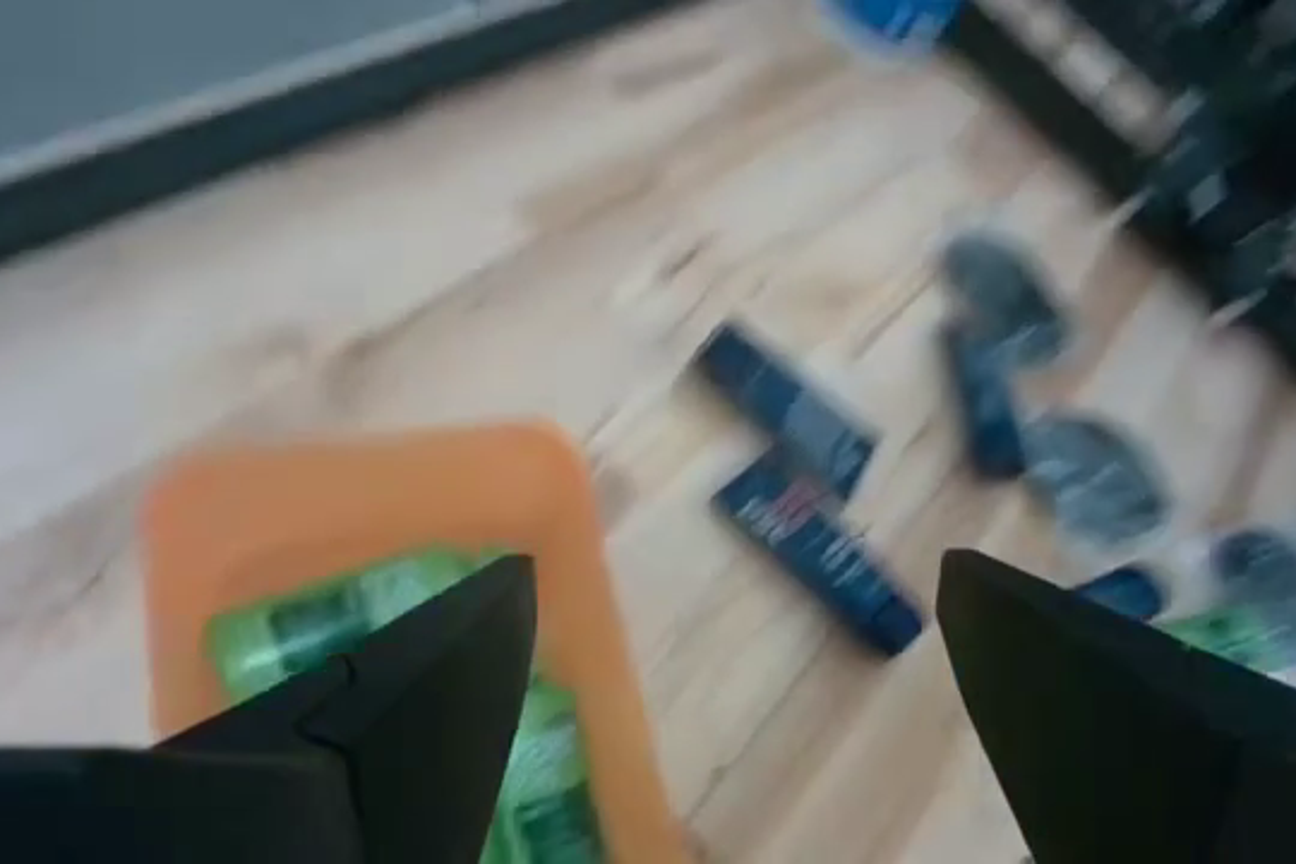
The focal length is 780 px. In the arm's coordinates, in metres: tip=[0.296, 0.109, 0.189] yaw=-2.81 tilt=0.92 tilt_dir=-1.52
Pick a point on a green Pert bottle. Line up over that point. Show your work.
Green Pert bottle: at (558, 802)
Going straight down, the gripper lands at: (510, 762)
Error right in the picture ~ 0.012 m
Error up in the picture ~ -0.016 m
Picture right, in the arm's axes = (cos(yaw), sin(yaw)) = (cos(-2.81), sin(-2.81)) = (-0.946, -0.326)
Picture up, in the arm's axes = (-sin(yaw), cos(yaw)) = (0.326, -0.946)
Move = error right * picture right + error up * picture up = 0.012 * (-0.946, -0.326) + (-0.016) * (0.326, -0.946) = (-0.017, 0.011) m
Goal = tip + move = (0.296, 0.109) + (-0.017, 0.011) = (0.279, 0.120) m
Length of the move = sqrt((-0.017)**2 + 0.011**2) = 0.02025 m
Lined up to begin with (within 0.02 m)? 0.02025 >= 0.02, so no
